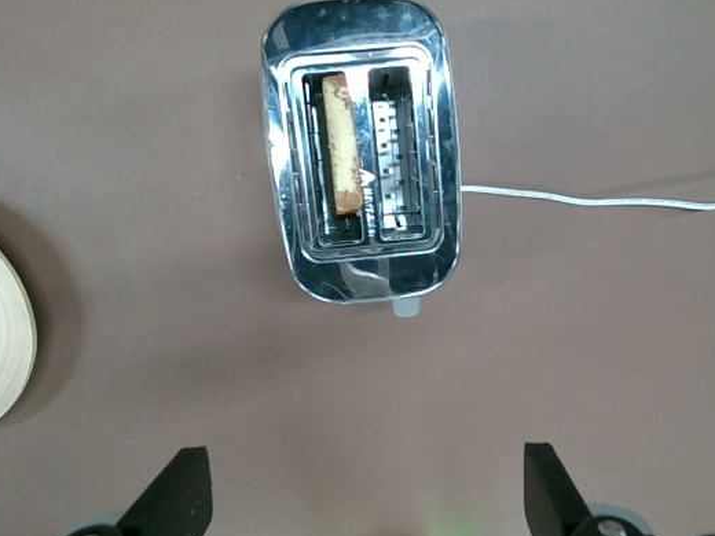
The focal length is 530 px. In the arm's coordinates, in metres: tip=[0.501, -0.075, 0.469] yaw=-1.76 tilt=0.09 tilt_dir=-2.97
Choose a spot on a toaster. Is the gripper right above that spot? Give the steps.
Toaster: pixel (360, 265)
Spot straight below the gripper: (376, 263)
Error right in the image ~ -0.014 m
Error up in the image ~ -0.003 m
Image right, in the arm's axes = (cos(yaw), sin(yaw)) = (cos(-1.76), sin(-1.76)) = (-0.188, -0.982)
Image up, in the arm's axes = (-sin(yaw), cos(yaw)) = (0.982, -0.188)
Move = error right * image right + error up * image up = -0.014 * (-0.188, -0.982) + (-0.003) * (0.982, -0.188) = (0.000, 0.014) m
New position = tip + move = (0.501, -0.075) + (0.000, 0.014) = (0.501, -0.061) m
Length of the move = sqrt(0.000**2 + 0.014**2) = 0.014 m
Lined up (within 0.02 m)? 0.014 < 0.02, so yes
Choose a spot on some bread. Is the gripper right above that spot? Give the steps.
Bread: pixel (344, 144)
Spot straight below the gripper: (376, 263)
Error right in the image ~ -0.025 m
Error up in the image ~ 0.098 m
Image right, in the arm's axes = (cos(yaw), sin(yaw)) = (cos(-1.76), sin(-1.76)) = (-0.188, -0.982)
Image up, in the arm's axes = (-sin(yaw), cos(yaw)) = (0.982, -0.188)
Move = error right * image right + error up * image up = -0.025 * (-0.188, -0.982) + 0.098 * (0.982, -0.188) = (0.101, 0.006) m
New position = tip + move = (0.501, -0.075) + (0.101, 0.006) = (0.602, -0.069) m
Length of the move = sqrt(0.101**2 + 0.006**2) = 0.101 m
Lined up (within 0.02 m)? 0.101 >= 0.02, so no
